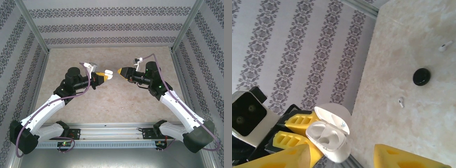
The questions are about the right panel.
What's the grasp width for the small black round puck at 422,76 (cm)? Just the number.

4.5

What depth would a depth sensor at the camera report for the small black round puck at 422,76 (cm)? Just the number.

41.8

